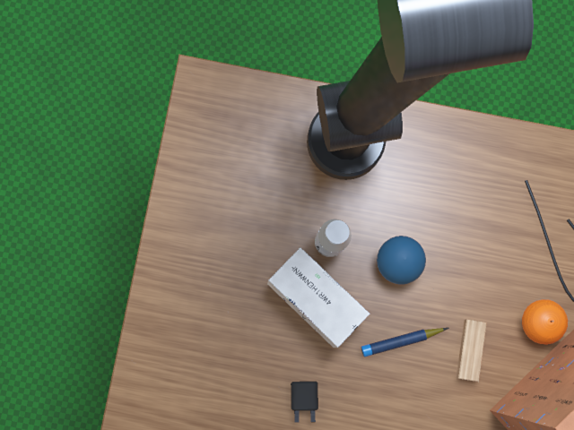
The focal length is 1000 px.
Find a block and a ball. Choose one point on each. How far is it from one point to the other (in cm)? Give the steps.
Block: at (471, 350), depth ≈ 137.1 cm
Ball: at (401, 260), depth ≈ 133.5 cm
Offset across the image ≈ 16.1 cm
Depth offset = 137.1 − 133.5 = 3.6 cm
Total distance = √(offset across the image² + depth offset²) = √(16.1² + 3.6²) = 16.5 cm
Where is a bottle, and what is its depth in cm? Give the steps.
Pixel: (333, 237)
Edge pixels: (319, 229), (345, 246)
Size in the image = √((345 − 319)² + (246 − 229)²) = 31 px
Actual size ≈ 4.1 cm
Distance = focal length × actual size / size in the image = 1000 × 4.1 / 31 = 132.3 cm
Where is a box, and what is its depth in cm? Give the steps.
Pixel: (317, 298)
Edge pixels: (283, 265), (352, 331)
Size in the image = √((352 − 283)² + (331 − 265)²) = 95 px
Actual size ≈ 12.4 cm
Distance = focal length × actual size / size in the image = 1000 × 12.4 / 95 = 130.5 cm
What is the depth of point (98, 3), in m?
2.200
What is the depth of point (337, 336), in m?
1.305
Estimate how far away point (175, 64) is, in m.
2.188
